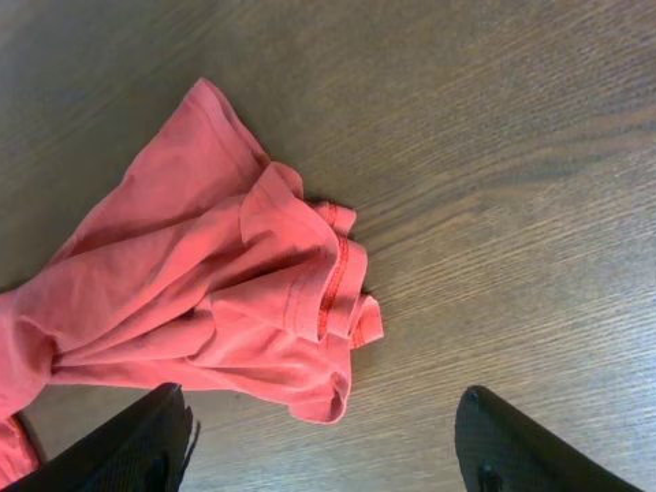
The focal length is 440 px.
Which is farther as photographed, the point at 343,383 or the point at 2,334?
the point at 2,334

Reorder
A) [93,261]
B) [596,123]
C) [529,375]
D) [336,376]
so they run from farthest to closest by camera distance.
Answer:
[93,261] → [336,376] → [529,375] → [596,123]

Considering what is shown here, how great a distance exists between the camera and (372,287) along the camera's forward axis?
26.3 cm

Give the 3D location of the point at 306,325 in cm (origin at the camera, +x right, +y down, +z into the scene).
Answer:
(-1.1, 4.2, 23.2)

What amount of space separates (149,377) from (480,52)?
0.974 ft

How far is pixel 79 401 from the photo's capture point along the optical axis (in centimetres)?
35.6

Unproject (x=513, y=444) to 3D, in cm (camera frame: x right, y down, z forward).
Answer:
(2.9, 3.1, 7.0)

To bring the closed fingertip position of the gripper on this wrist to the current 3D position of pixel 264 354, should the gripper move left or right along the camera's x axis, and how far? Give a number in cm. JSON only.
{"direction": "left", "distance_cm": 3.6}

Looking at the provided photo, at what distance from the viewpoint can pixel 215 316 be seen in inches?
10.04

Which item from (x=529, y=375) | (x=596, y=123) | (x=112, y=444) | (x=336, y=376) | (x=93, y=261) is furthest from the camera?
(x=93, y=261)

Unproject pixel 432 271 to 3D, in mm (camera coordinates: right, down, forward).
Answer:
(58, 14, 250)

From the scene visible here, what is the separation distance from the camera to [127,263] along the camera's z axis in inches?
11.91

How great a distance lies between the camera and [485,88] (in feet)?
0.76

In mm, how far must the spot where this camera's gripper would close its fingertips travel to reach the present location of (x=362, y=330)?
164

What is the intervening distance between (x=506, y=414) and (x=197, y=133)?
26.4 centimetres

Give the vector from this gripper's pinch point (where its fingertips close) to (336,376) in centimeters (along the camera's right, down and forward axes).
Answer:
(0.7, 4.2, 16.6)

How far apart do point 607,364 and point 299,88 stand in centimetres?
22.6

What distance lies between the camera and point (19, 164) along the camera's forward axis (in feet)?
1.17

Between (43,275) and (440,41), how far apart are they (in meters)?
0.31

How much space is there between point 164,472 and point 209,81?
0.26m

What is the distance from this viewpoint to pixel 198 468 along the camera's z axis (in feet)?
1.05

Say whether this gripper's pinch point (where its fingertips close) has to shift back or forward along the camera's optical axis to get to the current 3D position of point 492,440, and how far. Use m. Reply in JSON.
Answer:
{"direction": "back", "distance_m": 0.017}

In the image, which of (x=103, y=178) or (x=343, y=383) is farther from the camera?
(x=103, y=178)

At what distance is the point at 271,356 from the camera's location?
0.26 metres

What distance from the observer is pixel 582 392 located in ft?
0.75

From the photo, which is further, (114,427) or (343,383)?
(343,383)

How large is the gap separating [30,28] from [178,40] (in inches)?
5.69
